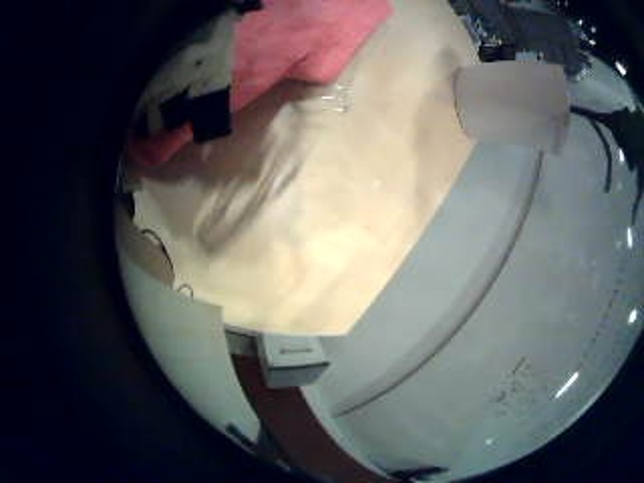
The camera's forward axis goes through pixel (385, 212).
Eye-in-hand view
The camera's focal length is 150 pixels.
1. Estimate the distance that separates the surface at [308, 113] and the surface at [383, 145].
Looks like 100 mm.
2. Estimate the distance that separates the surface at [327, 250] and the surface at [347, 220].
Looks like 51 mm.
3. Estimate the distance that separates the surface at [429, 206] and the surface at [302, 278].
Looks like 258 mm.
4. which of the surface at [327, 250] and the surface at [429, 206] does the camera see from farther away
The surface at [429, 206] is further away.
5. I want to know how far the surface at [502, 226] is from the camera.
I'd estimate 572 mm.
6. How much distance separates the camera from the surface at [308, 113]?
I'd say 125 mm.
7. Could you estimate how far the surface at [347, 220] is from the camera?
I'd say 199 mm.
